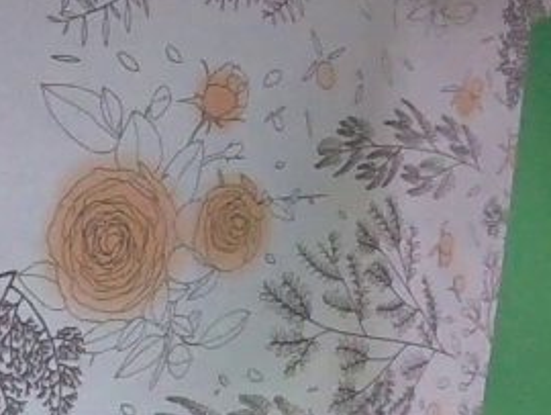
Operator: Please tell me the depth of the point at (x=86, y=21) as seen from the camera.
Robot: roughly 0.203 m
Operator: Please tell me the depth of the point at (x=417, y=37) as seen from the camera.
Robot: roughly 0.307 m
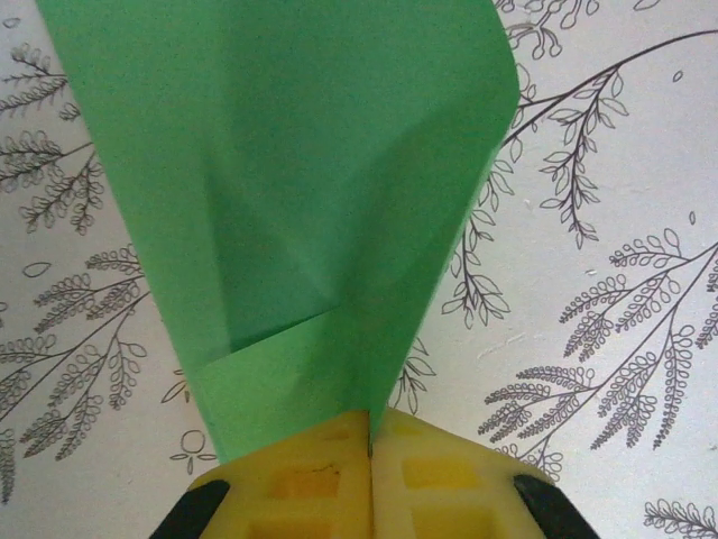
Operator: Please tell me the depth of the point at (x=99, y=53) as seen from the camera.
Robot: roughly 0.109 m
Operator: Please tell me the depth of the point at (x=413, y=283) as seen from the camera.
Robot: roughly 0.103 m
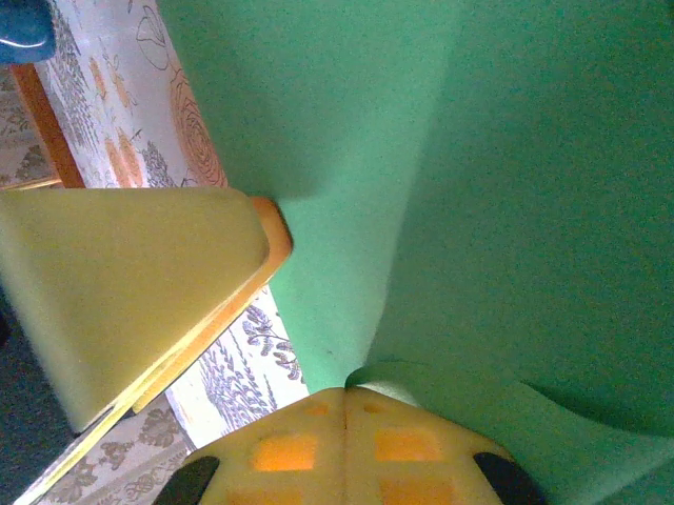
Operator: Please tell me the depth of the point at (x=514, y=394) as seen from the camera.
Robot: roughly 0.062 m
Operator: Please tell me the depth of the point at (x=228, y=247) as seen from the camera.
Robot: roughly 0.070 m
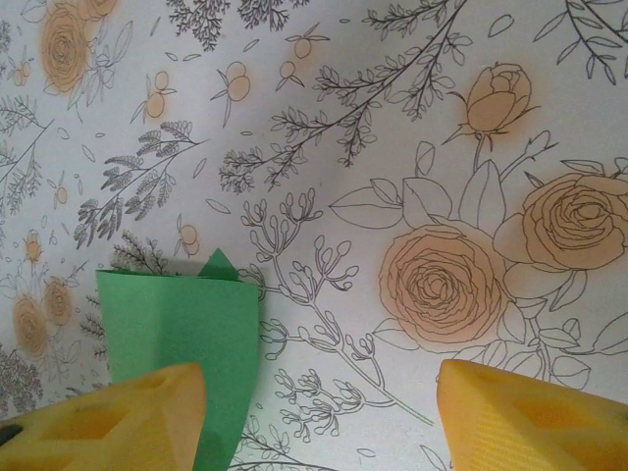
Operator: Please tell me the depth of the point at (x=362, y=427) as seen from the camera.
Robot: roughly 0.138 m
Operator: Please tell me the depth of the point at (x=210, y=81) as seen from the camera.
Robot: roughly 0.155 m
